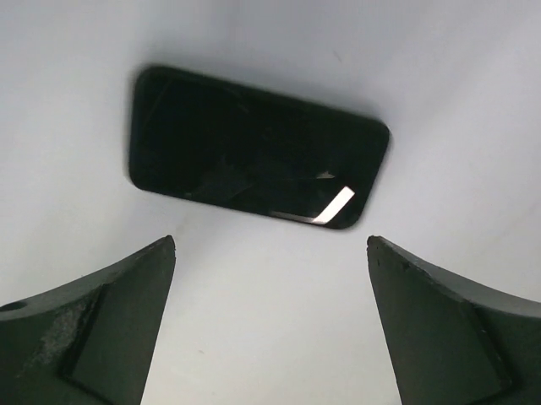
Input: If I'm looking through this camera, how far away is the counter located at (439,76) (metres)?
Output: 0.181 m.
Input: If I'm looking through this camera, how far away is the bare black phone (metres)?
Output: 0.200 m.
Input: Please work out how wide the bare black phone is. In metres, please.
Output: 0.076 m.
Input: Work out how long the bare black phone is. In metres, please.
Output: 0.150 m.
